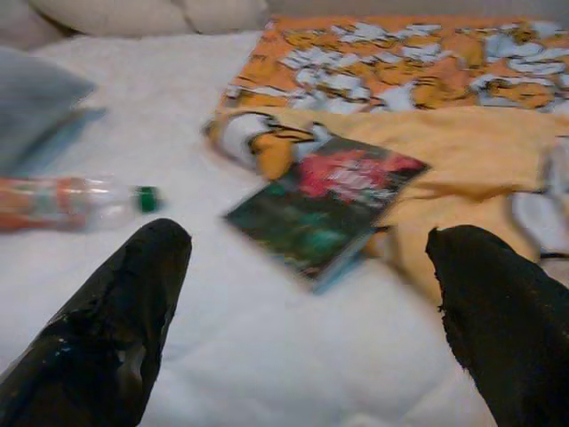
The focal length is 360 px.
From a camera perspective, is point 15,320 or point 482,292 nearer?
point 482,292

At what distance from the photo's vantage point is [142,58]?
3.075 ft

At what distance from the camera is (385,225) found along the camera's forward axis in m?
0.325

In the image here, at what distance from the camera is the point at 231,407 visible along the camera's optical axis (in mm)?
282

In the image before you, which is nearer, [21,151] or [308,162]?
[308,162]

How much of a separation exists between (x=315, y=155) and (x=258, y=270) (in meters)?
0.166

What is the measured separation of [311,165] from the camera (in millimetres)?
419

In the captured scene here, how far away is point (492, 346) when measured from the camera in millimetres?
75

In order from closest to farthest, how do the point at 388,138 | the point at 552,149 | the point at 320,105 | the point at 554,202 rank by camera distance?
1. the point at 554,202
2. the point at 552,149
3. the point at 388,138
4. the point at 320,105

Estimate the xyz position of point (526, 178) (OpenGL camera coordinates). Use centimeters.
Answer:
(21.2, 2.9, -31.6)

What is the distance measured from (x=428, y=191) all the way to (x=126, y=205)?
12.46 inches

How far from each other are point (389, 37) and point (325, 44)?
0.589 feet

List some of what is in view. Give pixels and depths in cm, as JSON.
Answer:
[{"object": "packet", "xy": [324, 205], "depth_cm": 36.4}]

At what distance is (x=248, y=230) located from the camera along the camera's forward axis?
36.9 centimetres

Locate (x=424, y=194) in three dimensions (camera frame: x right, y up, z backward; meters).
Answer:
(0.130, 0.015, -0.337)

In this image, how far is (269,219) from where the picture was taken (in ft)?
1.217

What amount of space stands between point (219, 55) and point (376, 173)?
0.690 meters

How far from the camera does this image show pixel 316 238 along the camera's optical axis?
33.5cm
